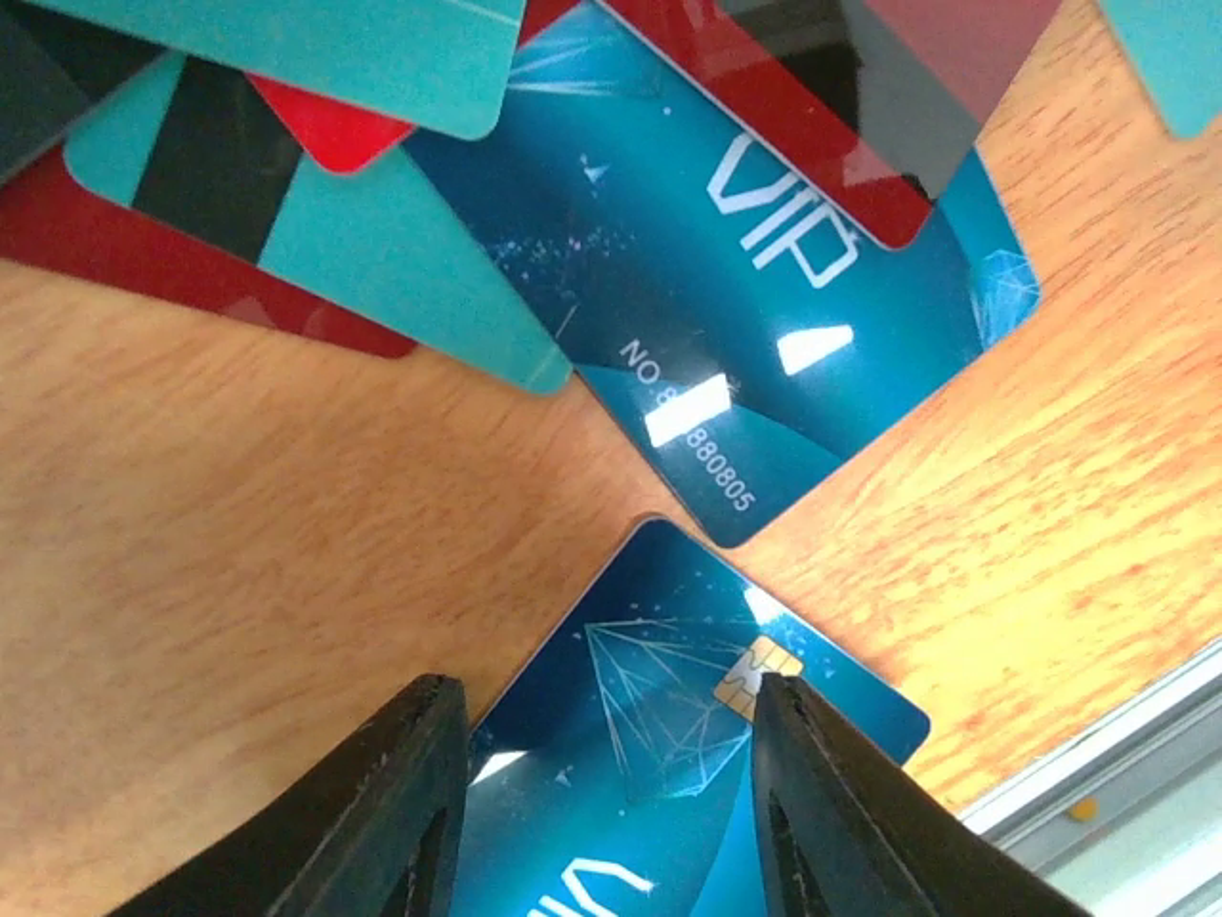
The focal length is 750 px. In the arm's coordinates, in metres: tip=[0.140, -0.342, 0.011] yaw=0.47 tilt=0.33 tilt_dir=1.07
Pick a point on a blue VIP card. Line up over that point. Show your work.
Blue VIP card: pixel (608, 797)
Going straight down, the gripper lands at: (599, 694)
Offset right in the picture ~ 0.001 m
Offset up in the picture ~ -0.017 m
Picture right, in the arm's axes = (cos(yaw), sin(yaw)) = (cos(0.47), sin(0.47)) = (0.892, 0.453)
Picture up, in the arm's axes = (-sin(yaw), cos(yaw)) = (-0.453, 0.892)
Move = offset right * picture right + offset up * picture up = 0.001 * (0.892, 0.453) + (-0.017) * (-0.453, 0.892) = (0.009, -0.015) m
Goal = tip + move = (0.140, -0.342) + (0.009, -0.015) = (0.149, -0.357) m
Distance to move = sqrt(0.009**2 + (-0.015)**2) = 0.017 m
Lined up to begin with (within 0.02 m)? 0.017 < 0.02, so yes
